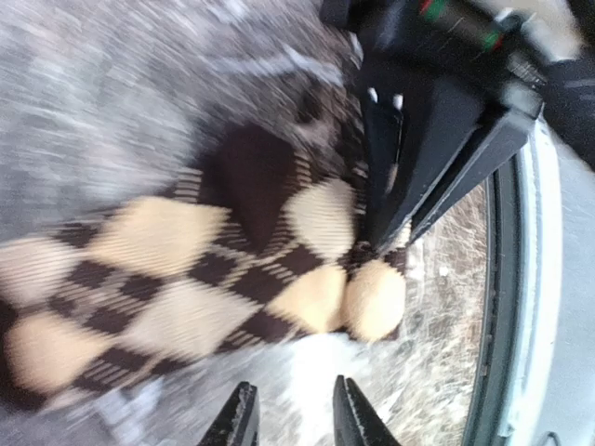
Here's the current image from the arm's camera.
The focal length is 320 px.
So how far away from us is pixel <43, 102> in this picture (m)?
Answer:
About 0.106 m
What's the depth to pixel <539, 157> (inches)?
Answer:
About 8.2 in
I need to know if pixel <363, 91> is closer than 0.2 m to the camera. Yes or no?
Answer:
Yes
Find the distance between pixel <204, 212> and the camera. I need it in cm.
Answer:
About 12.8 cm
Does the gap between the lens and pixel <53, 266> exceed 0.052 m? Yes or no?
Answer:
Yes
